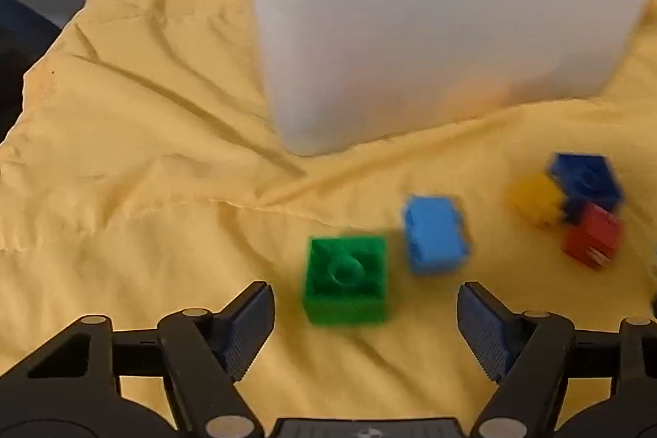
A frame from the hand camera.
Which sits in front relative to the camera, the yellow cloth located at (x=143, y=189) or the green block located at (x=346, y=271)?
the green block

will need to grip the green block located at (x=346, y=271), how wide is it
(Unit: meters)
roughly 0.030 meters

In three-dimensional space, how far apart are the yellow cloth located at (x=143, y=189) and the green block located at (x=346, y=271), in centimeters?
roughly 11.1 centimeters

